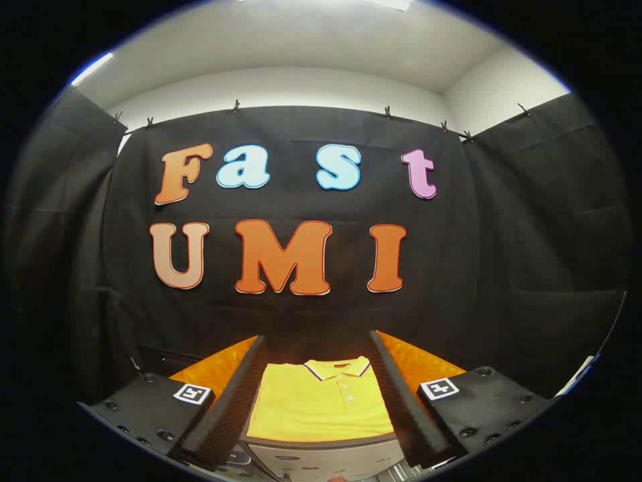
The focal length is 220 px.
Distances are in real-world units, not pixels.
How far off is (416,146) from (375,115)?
0.342 m

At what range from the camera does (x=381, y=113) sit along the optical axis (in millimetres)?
1159

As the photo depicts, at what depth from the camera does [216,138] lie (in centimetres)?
89.1

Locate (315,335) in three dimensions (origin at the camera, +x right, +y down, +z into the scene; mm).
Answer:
(-23, 475, 861)

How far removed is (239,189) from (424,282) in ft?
3.277

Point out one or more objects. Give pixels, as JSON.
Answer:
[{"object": "white ceiling", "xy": [297, 40]}]

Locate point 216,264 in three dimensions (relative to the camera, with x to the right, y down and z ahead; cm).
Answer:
(-43.4, 10.9, 81.7)

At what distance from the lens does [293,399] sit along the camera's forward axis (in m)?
0.339

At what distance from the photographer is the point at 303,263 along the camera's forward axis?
86.6 cm

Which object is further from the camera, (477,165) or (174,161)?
(477,165)

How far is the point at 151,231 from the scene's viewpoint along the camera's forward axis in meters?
0.778

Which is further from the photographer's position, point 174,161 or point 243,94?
point 243,94

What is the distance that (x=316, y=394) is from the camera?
0.357 metres

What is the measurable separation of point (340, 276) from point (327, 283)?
6.5 centimetres

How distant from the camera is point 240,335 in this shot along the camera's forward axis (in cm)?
82.2

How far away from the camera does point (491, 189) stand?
1.076 meters

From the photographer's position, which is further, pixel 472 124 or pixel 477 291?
pixel 472 124

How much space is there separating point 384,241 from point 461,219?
1.883 ft
